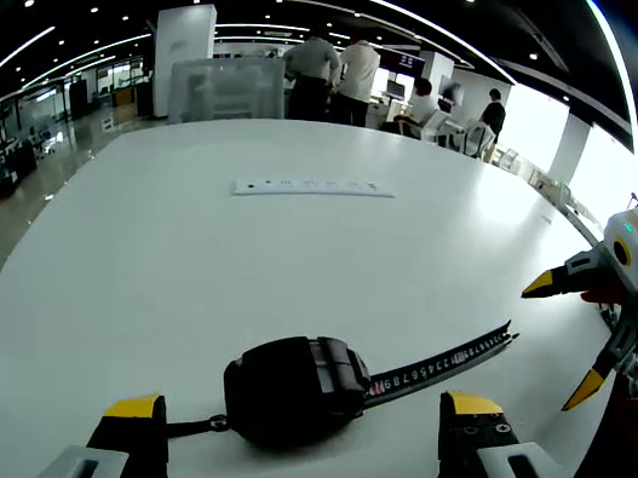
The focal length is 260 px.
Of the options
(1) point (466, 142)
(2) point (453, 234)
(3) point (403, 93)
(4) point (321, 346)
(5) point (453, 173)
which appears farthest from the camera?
(3) point (403, 93)

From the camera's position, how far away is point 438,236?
14.95 inches

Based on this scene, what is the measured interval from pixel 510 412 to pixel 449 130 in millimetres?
3315

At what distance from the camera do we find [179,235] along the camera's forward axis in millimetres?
284

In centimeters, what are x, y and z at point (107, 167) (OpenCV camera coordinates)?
(-48.1, -18.6, 43.0)

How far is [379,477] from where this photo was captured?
0.119 m

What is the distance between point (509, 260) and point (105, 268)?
2.009 feet

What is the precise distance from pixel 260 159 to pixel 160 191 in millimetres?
214

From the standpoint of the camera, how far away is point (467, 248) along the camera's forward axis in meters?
0.372

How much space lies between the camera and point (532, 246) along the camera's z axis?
0.460m

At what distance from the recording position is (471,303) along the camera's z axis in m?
0.273

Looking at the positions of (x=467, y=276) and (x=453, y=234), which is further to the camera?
(x=453, y=234)

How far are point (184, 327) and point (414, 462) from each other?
22.1 cm

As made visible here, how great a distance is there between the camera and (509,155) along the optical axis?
3308 millimetres

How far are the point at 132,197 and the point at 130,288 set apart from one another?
0.207 meters

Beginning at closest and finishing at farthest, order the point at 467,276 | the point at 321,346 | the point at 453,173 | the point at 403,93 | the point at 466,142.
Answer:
the point at 321,346
the point at 467,276
the point at 453,173
the point at 466,142
the point at 403,93

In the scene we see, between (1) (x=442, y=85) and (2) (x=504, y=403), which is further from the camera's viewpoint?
(1) (x=442, y=85)

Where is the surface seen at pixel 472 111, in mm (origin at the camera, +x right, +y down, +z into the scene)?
(2908, -2535, 3867)

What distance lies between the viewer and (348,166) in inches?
21.07

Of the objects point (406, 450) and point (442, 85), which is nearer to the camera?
point (406, 450)

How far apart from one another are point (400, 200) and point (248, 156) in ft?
1.025

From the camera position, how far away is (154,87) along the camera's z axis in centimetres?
337.4

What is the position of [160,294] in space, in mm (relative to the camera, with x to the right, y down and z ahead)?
(-155, 50, 214)
